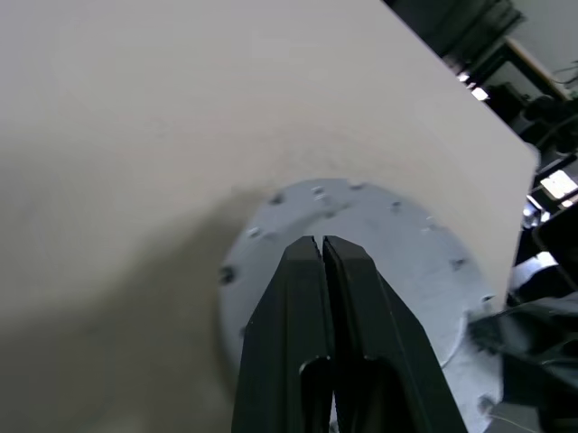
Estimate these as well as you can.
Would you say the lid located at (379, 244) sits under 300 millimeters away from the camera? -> Yes
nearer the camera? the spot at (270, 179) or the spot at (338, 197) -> The spot at (338, 197)
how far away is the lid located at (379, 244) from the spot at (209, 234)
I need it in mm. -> 66 millimeters
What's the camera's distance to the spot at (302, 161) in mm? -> 202 millimeters
